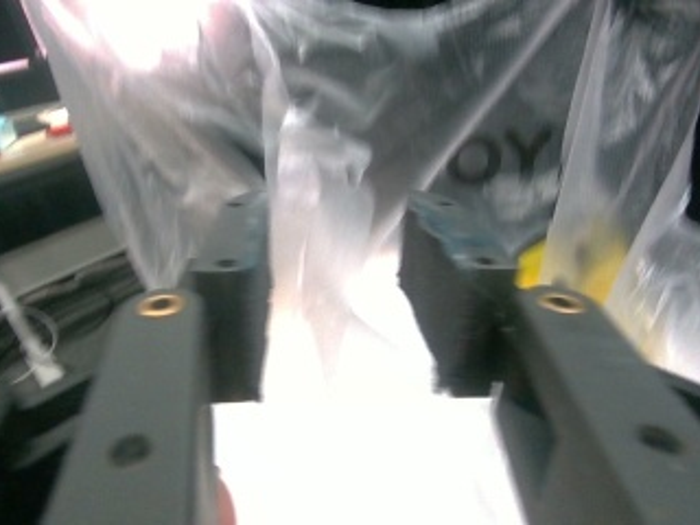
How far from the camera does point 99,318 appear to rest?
1.637 m

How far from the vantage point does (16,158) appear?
38.55 inches

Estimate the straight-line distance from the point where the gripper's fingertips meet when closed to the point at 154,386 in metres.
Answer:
0.058

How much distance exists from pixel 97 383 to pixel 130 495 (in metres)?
0.019

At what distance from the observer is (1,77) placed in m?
1.224

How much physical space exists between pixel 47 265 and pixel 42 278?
0.046m

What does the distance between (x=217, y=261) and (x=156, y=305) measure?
13 mm

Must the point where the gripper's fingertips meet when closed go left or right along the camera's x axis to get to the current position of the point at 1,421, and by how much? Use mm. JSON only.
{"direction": "left", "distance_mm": 38}

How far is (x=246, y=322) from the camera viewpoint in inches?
3.25

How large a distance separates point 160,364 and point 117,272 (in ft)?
6.714

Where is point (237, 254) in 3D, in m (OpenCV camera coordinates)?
(-0.020, -0.001, 0.084)

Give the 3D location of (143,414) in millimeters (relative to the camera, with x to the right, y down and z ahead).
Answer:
(-24, 17, 53)

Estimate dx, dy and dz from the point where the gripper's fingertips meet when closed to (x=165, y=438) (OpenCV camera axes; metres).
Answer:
(-0.016, 0.024, -0.058)

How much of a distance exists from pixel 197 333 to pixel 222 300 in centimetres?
1.3

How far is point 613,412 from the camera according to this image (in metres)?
0.064

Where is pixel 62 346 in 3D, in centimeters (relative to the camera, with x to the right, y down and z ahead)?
(-96.8, 28.4, 151.5)

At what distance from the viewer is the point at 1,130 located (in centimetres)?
104.4

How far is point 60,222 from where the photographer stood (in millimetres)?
1483

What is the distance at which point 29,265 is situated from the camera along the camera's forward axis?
56.13 inches

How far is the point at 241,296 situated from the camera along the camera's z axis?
8.0 centimetres
